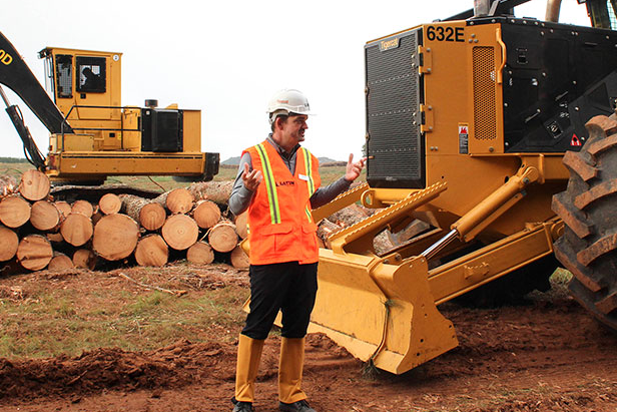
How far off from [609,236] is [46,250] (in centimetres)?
809

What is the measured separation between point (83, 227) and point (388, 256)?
649 centimetres

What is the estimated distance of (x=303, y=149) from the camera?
4.65 meters

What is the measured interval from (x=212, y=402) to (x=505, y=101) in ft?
10.8

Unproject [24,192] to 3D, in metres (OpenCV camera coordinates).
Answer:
(-4.00, -0.19, 10.65)

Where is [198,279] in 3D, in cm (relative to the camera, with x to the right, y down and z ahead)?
(-138, 92, 951)

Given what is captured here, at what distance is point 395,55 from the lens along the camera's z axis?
6.24m

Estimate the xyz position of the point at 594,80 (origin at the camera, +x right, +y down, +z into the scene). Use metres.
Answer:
(2.51, -1.10, 6.47)

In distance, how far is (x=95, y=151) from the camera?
13.1 m

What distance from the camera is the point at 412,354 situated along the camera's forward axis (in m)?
4.84

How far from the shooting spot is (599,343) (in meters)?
5.97

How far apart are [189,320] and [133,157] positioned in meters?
6.46

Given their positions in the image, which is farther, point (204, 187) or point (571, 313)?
point (204, 187)

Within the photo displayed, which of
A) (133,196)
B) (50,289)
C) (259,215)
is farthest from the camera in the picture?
(133,196)

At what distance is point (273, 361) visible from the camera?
18.3 feet

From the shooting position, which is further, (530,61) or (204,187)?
(204,187)

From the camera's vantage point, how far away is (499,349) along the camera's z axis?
584 cm

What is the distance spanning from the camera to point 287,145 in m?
4.54

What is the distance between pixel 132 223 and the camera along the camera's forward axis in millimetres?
11027

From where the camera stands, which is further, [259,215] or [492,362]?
[492,362]

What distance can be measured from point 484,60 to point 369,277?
218 cm

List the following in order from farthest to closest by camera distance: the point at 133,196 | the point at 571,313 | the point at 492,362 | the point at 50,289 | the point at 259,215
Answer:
the point at 133,196 > the point at 50,289 > the point at 571,313 > the point at 492,362 > the point at 259,215

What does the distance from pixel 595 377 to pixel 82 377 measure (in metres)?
3.49
